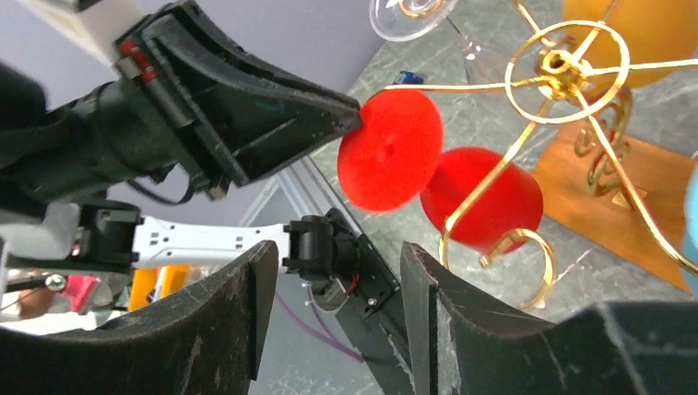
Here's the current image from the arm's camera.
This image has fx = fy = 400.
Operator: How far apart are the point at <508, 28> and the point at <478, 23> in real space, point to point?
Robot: It comes to 5.4 cm.
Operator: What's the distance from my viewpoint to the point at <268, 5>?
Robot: 62.9 cm from the camera.
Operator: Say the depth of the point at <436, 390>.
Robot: 8.6 cm or so.
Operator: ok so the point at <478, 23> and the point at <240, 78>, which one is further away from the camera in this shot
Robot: The point at <478, 23> is more distant.
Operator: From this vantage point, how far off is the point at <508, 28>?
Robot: 58.7 cm, roughly.
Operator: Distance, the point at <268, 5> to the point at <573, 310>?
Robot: About 60.4 cm apart.
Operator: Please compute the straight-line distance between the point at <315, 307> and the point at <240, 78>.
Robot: Around 54.4 cm, point to point.
